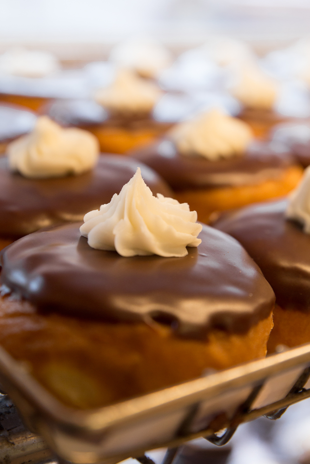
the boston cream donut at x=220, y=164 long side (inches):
3.3
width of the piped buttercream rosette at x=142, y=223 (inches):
1.6
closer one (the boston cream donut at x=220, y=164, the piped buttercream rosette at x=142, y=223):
piped buttercream rosette
